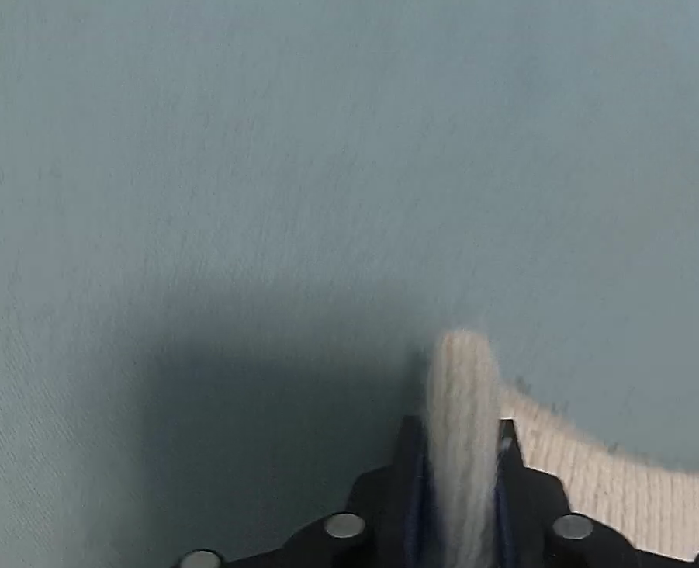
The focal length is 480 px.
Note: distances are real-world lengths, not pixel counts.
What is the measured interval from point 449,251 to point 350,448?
0.253 feet

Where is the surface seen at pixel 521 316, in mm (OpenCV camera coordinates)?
(64, 12, 170)

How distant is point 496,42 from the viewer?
198mm

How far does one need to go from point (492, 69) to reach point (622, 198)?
8.8cm

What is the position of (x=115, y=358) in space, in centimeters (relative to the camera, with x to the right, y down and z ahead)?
(-7.3, 2.1, 13.4)

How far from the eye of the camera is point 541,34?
21.3 cm

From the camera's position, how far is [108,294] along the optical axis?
139mm

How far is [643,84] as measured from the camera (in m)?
0.23

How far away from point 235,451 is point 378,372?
0.05m

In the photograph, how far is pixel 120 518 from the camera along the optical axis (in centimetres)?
12.4

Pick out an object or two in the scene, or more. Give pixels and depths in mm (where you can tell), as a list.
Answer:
- light-blue sheet [297,81]: 169 mm
- white knit cloth [685,507]

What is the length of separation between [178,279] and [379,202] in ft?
0.24

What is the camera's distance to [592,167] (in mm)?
196

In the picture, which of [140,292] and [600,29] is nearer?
[140,292]

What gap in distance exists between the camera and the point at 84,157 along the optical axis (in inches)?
5.75

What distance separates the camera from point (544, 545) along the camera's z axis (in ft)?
0.22

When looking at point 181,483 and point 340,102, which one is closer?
point 181,483

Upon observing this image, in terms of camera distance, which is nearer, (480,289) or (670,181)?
(480,289)
